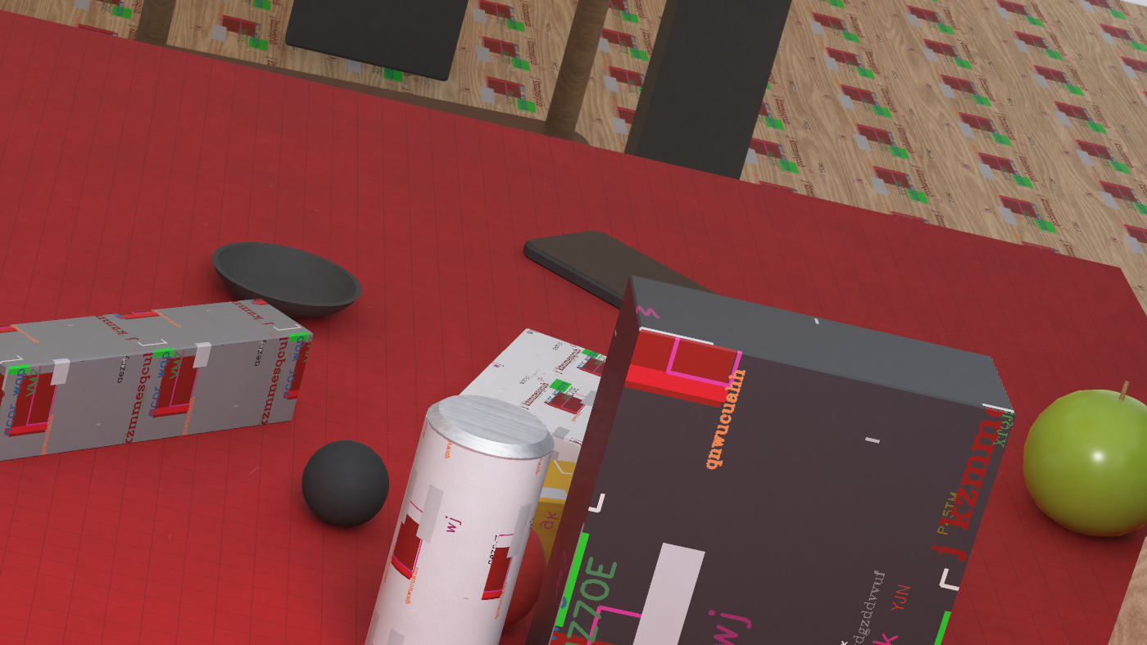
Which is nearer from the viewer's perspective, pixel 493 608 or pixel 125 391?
pixel 493 608

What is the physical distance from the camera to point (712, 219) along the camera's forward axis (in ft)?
7.225

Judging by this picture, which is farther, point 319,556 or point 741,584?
point 319,556

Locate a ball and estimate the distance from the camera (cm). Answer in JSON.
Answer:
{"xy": [345, 484], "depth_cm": 163.2}

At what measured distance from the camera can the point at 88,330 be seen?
166.7 centimetres

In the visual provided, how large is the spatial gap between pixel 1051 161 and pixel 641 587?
12.924 ft

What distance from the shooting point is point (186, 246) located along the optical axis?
1.932 meters

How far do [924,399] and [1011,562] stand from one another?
15.86 inches

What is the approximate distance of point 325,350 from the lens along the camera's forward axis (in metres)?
1.848

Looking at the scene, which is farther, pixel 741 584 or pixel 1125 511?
pixel 1125 511

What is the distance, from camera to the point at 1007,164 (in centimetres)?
525.7

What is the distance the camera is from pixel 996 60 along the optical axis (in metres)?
5.781

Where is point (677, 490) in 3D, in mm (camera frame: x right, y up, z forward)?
(41, -67, 1447)

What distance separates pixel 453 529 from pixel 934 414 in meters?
0.197

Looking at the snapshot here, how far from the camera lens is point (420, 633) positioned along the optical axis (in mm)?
1469

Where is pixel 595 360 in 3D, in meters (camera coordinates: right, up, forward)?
(0.011, -0.020, 1.883)

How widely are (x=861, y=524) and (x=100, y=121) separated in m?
0.759

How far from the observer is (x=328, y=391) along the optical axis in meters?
1.799
